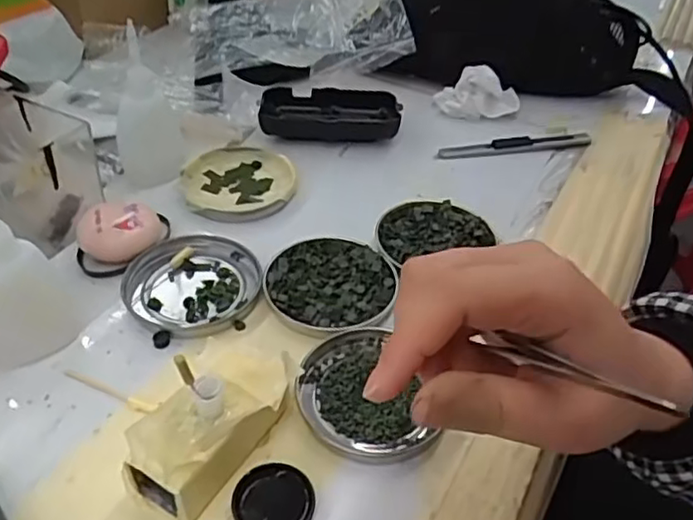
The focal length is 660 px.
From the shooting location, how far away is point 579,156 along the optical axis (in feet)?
1.73

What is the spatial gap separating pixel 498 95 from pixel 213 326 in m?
0.34

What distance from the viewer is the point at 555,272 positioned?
22.8 centimetres

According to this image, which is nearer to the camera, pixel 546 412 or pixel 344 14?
pixel 546 412

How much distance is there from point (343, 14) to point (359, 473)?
451 mm

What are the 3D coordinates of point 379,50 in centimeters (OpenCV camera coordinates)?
(2.9, -18.5, 58.1)

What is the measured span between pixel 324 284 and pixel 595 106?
13.88 inches

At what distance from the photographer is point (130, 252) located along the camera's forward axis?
405 mm

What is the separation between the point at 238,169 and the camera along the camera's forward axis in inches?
19.55

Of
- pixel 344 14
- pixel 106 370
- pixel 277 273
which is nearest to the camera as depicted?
pixel 106 370

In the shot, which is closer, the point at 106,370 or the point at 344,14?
the point at 106,370

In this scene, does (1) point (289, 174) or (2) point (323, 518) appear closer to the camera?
(2) point (323, 518)

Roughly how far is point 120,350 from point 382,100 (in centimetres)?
30.0

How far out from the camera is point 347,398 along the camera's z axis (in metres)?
0.34

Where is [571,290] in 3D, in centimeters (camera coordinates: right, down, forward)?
(7.7, 1.0, 22.5)

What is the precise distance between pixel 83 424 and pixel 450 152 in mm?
333

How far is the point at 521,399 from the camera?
22.1cm

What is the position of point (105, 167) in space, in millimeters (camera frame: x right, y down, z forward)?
(-177, -68, 486)

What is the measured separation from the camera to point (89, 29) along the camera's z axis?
0.59 meters

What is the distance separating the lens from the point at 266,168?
48.9 cm

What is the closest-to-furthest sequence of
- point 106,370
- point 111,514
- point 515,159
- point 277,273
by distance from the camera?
point 111,514 → point 106,370 → point 277,273 → point 515,159

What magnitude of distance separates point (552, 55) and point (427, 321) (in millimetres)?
564

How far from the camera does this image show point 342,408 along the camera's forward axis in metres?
0.33
